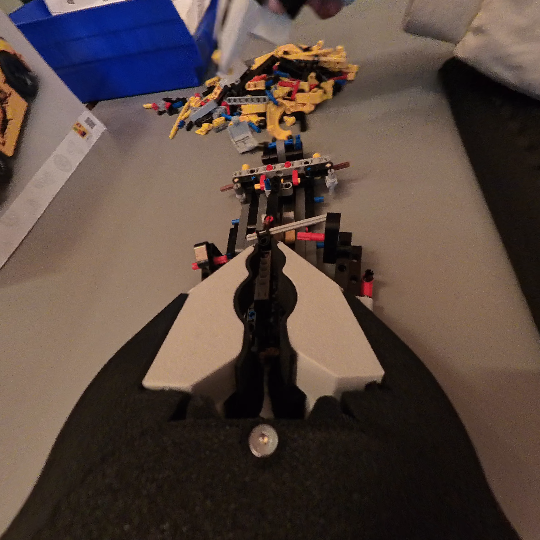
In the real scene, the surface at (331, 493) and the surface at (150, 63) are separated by forty-nine centimetres, point to point.
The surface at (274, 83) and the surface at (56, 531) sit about thirty-eight centimetres from each other.
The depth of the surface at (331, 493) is four centimetres.
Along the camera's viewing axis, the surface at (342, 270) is fifteen centimetres out.
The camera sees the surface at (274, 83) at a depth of thirty centimetres.
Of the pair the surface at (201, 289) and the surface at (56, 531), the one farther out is the surface at (201, 289).
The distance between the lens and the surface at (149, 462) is five centimetres.
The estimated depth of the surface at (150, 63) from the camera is thirty-five centimetres.
